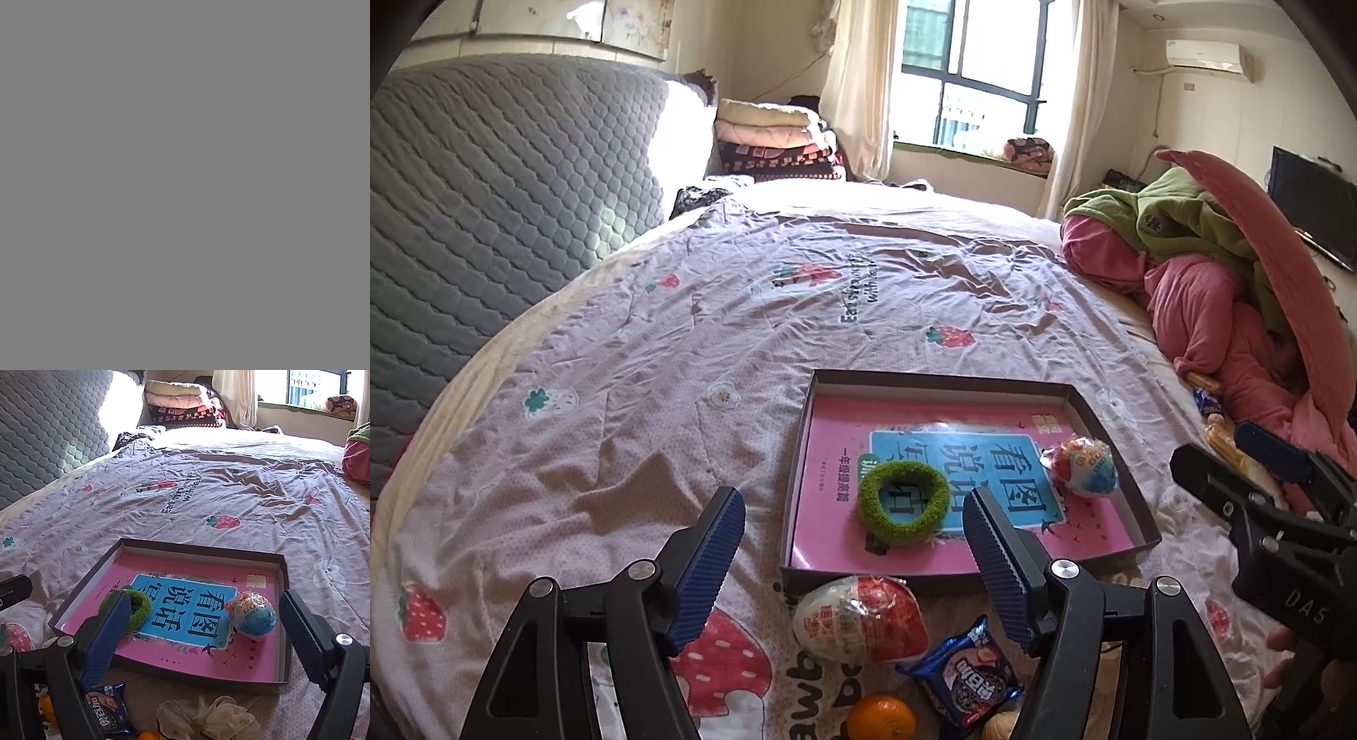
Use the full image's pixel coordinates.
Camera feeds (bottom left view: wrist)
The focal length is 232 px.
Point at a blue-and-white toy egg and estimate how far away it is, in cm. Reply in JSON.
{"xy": [252, 616], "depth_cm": 24.4}
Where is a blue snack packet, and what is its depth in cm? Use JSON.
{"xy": [107, 708], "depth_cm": 16.8}
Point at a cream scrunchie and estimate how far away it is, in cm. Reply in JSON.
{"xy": [212, 725], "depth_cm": 14.1}
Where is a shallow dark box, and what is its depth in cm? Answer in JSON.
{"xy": [259, 657], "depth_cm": 23.8}
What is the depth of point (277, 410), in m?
2.428
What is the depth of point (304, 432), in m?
2.488
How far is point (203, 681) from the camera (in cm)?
20.2
